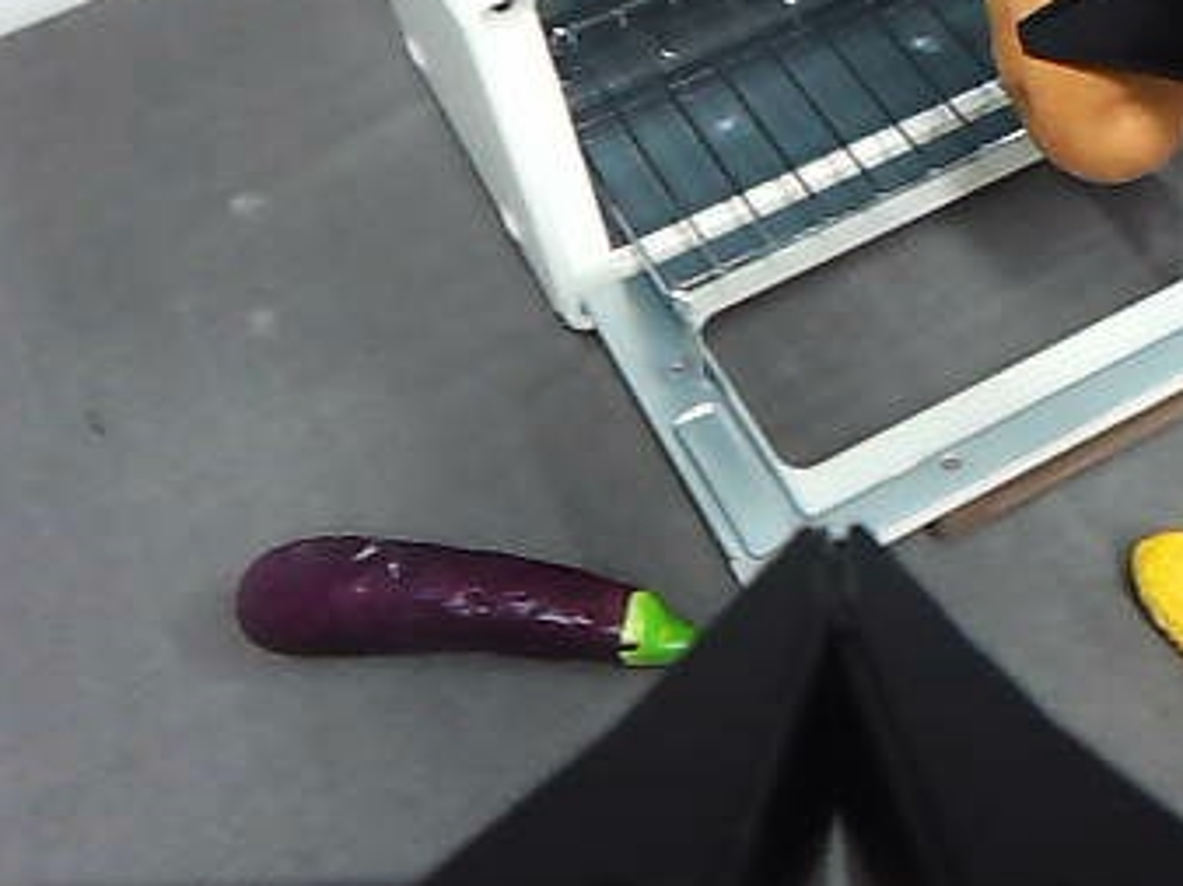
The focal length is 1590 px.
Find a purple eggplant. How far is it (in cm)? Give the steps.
Pixel: (320, 590)
Edge pixels: (240, 592), (663, 605)
Span in the image = sqrt((663 - 240)^2 + (605 - 592)^2) = 423 px
Real span: about 15.3 cm
Depth = focal length * real span / span in the image = 1590 * 15.3 / 423 = 57.5 cm
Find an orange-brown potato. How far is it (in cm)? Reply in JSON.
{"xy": [1104, 124], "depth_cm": 57.1}
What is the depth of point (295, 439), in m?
0.653
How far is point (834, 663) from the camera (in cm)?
10.8
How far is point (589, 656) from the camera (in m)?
0.562
